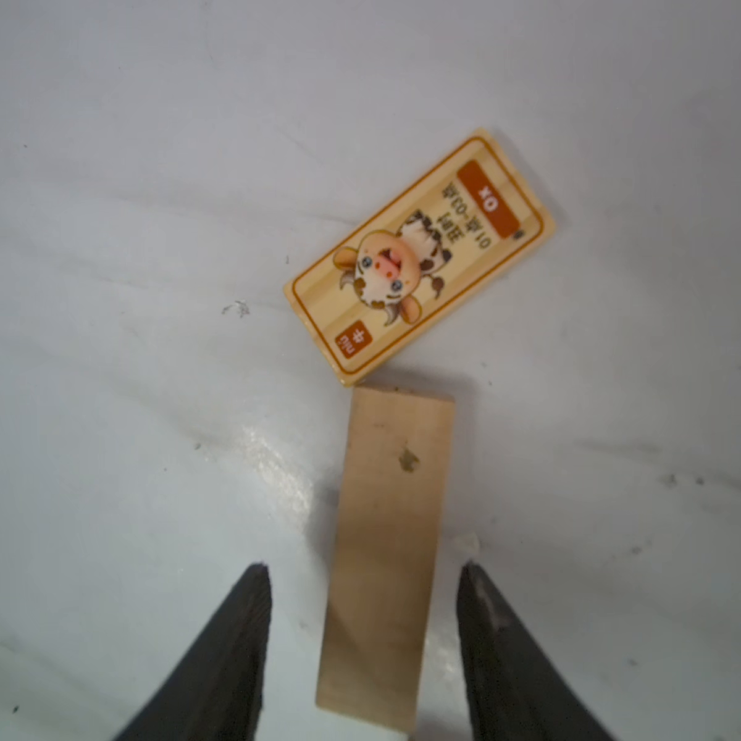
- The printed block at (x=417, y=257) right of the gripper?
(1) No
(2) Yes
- (2)
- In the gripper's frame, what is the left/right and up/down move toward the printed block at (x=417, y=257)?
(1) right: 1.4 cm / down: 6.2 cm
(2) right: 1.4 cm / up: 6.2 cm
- (2)
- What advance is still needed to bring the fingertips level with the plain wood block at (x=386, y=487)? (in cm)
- 1.3 cm
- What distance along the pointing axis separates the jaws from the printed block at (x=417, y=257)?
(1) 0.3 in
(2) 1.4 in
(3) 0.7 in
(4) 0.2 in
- (2)
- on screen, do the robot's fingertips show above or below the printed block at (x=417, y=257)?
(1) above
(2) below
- (2)
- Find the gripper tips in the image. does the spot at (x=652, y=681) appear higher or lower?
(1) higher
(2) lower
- (2)
